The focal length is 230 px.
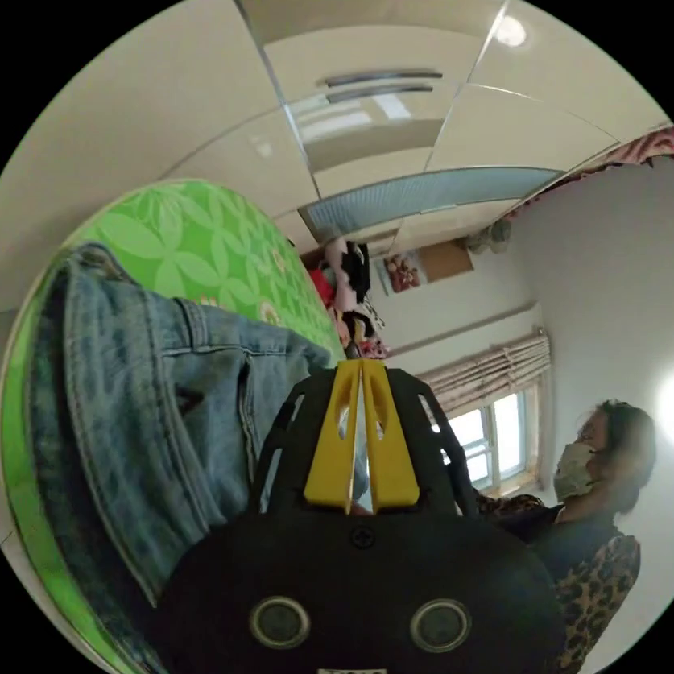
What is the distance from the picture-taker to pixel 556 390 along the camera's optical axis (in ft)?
6.54

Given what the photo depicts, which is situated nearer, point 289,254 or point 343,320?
point 289,254

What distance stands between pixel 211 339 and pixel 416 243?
84.76 inches

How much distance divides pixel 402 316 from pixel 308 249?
1503 mm

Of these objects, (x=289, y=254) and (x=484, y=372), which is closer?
(x=289, y=254)

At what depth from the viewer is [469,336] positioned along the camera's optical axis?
2.31 m

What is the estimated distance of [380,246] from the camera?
1.75m

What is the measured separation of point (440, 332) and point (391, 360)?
653mm

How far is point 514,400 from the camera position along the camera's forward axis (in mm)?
2523

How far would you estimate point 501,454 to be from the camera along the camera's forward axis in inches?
105.11

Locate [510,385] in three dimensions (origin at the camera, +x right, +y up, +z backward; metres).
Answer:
(2.060, -0.526, -2.154)

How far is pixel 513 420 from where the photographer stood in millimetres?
2571

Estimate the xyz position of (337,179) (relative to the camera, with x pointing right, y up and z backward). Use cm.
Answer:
(-0.9, 56.3, -70.3)

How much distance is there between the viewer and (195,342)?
13.6cm

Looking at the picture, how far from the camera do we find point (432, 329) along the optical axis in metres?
2.42

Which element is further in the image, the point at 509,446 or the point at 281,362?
the point at 509,446

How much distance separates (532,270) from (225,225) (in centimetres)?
322.5

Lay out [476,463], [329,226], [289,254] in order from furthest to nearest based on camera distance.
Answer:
[476,463]
[329,226]
[289,254]

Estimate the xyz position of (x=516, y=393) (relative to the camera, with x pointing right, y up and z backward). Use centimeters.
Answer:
(228.8, -66.2, -224.7)

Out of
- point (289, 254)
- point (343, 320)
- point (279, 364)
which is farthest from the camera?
point (343, 320)

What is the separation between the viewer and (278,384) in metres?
0.26

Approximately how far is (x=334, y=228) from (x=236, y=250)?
0.95m

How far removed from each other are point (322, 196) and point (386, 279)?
5.840ft
